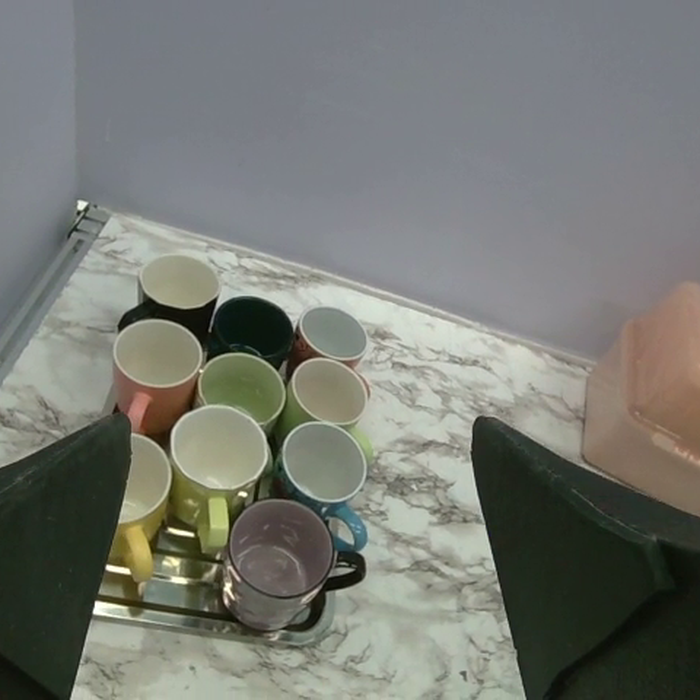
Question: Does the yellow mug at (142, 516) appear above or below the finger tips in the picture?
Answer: Below.

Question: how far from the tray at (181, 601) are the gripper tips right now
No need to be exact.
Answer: 42 centimetres.

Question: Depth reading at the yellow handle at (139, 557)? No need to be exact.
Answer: 43 centimetres.

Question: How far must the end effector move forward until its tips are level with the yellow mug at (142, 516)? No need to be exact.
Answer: 10 centimetres.

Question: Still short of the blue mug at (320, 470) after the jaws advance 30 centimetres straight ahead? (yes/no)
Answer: No.

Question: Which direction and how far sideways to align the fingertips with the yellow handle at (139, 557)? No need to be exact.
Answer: 13 centimetres left.

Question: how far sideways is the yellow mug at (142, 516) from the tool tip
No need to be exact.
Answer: 13 centimetres left.

